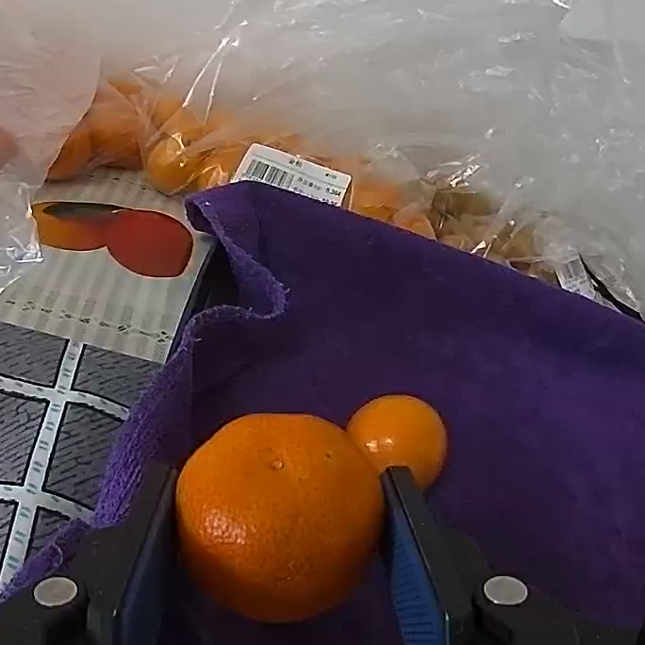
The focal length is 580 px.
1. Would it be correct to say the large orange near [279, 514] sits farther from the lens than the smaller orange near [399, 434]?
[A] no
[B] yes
[A]
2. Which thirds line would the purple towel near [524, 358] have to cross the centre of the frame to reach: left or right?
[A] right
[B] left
[B]
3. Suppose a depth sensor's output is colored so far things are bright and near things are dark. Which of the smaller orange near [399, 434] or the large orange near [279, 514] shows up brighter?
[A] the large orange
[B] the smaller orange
[B]
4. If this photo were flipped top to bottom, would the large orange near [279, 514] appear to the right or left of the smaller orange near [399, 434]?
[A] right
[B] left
[B]
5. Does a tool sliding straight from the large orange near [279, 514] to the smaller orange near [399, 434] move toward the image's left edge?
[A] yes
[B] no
[B]
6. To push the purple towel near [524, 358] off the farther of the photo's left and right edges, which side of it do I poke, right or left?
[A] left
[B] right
[B]
